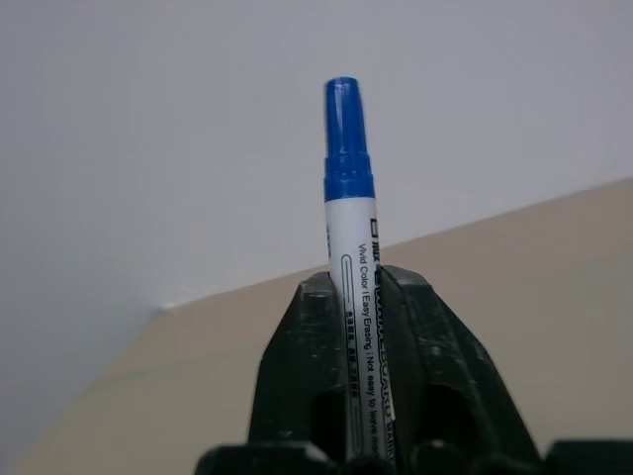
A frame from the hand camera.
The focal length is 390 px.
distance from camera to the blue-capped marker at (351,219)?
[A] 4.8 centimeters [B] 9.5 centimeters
B
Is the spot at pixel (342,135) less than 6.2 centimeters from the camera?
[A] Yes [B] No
B
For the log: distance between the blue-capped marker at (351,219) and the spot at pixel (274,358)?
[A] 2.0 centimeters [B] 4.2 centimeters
B
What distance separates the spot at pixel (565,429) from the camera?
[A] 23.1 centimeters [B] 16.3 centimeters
A
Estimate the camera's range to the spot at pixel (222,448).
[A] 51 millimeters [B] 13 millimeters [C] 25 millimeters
A
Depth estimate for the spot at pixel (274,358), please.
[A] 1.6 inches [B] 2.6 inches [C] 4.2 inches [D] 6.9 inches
B
